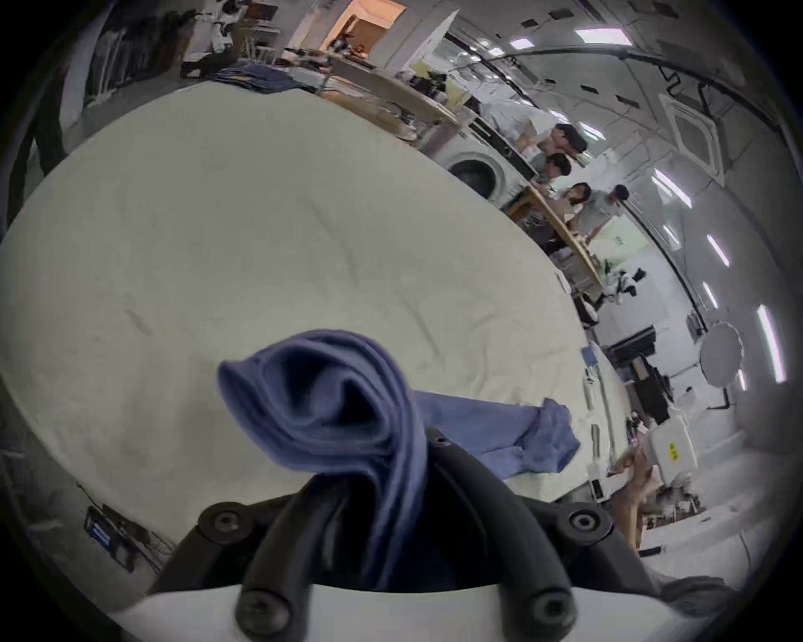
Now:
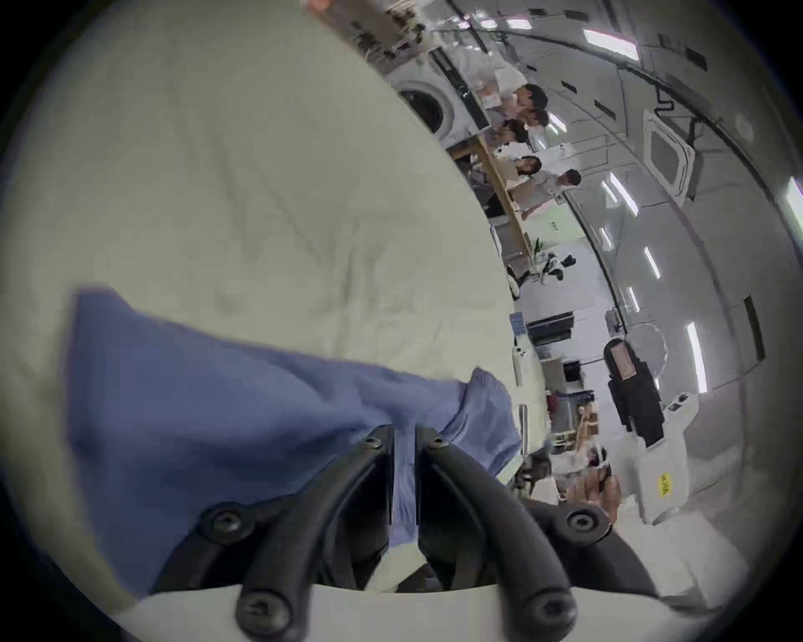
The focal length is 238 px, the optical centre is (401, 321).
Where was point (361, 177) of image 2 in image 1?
[468, 296]
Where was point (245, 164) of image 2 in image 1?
[425, 315]
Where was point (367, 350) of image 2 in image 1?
[487, 393]
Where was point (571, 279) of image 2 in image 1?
[644, 292]
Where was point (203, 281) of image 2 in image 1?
[430, 374]
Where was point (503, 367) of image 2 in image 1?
[572, 395]
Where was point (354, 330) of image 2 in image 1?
[481, 385]
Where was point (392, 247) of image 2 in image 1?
[491, 335]
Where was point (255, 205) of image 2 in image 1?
[436, 336]
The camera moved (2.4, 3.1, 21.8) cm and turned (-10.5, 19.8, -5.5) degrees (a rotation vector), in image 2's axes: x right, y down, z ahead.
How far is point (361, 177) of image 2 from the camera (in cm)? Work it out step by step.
In image 1: (468, 296)
Lens distortion: too large to triangulate
Estimated depth ≈ 22.6 cm
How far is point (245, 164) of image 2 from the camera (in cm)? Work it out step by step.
In image 1: (425, 315)
Lens distortion: too large to triangulate
Estimated depth ≈ 11.4 cm
